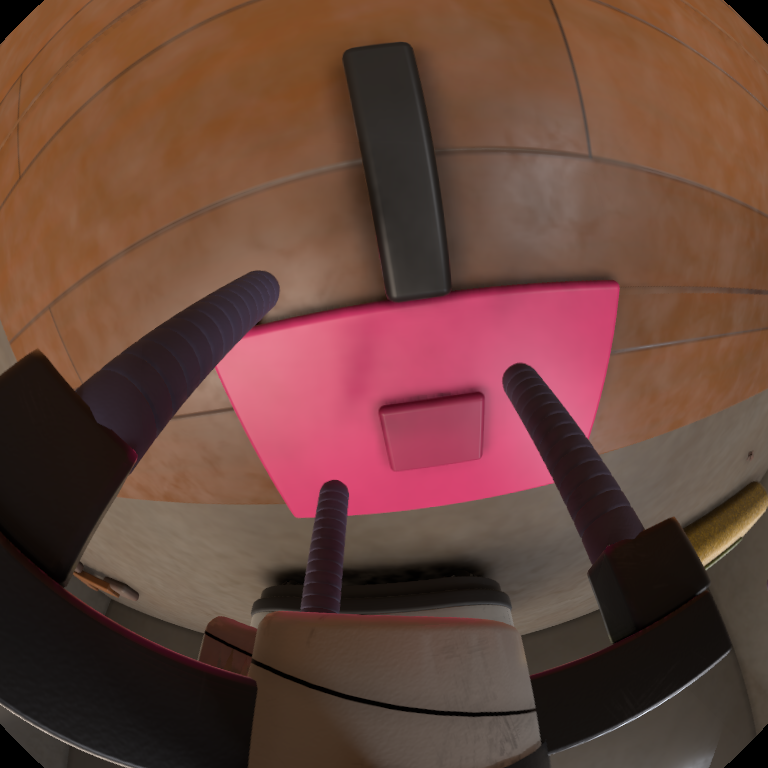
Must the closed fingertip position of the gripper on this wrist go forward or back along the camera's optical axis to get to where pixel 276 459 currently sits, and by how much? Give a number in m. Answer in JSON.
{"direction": "forward", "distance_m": 0.087}

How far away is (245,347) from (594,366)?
237 mm

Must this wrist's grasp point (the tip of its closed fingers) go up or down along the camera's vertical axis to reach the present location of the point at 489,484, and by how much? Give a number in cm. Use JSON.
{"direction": "down", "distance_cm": 8.2}

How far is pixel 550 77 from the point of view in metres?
0.097

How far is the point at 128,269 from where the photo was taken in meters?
0.154

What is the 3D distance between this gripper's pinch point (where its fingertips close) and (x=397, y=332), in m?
0.049

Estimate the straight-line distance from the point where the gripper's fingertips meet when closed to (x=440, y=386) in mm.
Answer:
67

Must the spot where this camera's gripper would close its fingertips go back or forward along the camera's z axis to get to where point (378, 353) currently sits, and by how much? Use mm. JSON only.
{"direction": "forward", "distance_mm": 40}

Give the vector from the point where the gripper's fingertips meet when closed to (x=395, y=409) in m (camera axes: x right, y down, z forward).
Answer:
(0.012, 0.012, 0.052)

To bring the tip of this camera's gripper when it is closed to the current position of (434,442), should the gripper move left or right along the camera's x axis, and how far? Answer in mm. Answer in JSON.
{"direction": "right", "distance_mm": 40}

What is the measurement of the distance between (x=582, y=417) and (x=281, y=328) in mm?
229

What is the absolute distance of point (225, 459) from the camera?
24.5 centimetres

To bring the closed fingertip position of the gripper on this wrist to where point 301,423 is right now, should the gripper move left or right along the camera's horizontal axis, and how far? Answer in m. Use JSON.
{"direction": "left", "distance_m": 0.052}

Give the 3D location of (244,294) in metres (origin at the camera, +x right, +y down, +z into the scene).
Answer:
(-0.041, -0.026, 0.082)

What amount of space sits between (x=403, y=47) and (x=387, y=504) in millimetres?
318

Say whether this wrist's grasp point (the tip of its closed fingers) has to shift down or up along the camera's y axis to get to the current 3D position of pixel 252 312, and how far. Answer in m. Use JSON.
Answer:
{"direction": "up", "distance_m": 0.026}

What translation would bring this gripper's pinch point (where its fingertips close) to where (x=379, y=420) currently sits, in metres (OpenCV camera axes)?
(0.002, 0.020, 0.067)

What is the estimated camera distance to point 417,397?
0.198 metres

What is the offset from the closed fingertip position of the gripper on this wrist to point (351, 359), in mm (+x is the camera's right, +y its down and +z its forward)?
(-14, -19, 42)

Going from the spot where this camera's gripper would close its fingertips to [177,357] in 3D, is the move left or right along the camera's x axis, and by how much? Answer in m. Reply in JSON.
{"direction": "left", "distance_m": 0.035}
